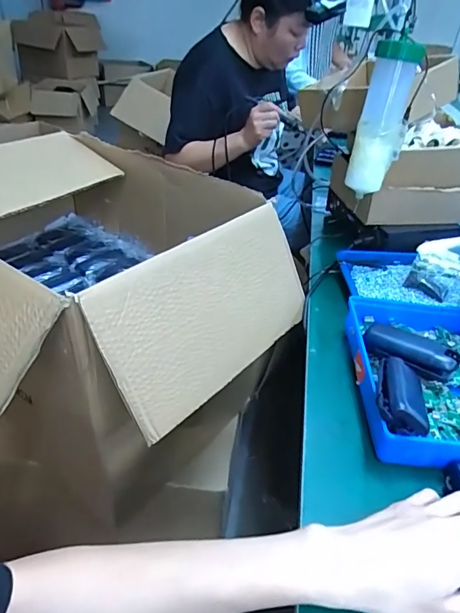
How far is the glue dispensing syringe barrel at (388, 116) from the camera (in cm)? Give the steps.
Edge pixels: (404, 36), (364, 194)
True size ~ 22.6 cm
Apparent size = sqrt((404 - 364)**2 + (194 - 36)**2) = 163 px
Focal length ~ 450 px
Distance from the camera = focal length * true size / apparent size = 450 * 22.6 / 163 = 62.4 cm
